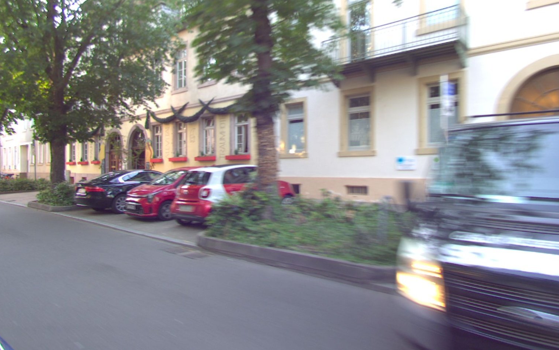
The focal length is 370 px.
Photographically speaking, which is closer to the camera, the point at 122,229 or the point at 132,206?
the point at 122,229

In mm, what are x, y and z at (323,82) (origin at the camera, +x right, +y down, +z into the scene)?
(814, -1636, 6664)

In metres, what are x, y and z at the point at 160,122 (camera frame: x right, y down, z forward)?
(-6.57, -2.80, 20.53)

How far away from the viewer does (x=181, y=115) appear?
19566 mm

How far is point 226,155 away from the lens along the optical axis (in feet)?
56.1

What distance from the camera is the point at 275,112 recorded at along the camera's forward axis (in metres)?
7.04

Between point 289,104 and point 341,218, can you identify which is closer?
point 289,104

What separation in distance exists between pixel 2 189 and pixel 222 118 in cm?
1495

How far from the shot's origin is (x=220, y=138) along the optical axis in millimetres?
17407

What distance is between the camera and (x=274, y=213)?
721 centimetres

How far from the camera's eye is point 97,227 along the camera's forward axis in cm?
1004

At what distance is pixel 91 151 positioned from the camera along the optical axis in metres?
27.5

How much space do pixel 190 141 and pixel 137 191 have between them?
8.63 m

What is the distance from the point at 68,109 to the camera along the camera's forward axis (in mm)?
13825

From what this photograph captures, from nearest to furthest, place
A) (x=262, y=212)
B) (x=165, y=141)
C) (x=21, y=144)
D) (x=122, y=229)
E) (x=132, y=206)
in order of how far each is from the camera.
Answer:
(x=262, y=212)
(x=122, y=229)
(x=132, y=206)
(x=165, y=141)
(x=21, y=144)

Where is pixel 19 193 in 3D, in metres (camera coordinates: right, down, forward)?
(-15.34, 1.03, 22.32)

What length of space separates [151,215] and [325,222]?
5.13 meters

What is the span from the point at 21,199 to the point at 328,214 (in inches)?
656

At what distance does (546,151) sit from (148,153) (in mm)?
20863

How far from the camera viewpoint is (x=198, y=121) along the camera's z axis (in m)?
18.6

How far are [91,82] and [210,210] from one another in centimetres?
769

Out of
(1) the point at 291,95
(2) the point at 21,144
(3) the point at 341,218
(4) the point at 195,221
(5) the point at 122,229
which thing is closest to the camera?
(1) the point at 291,95

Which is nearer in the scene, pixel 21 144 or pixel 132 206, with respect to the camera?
pixel 132 206
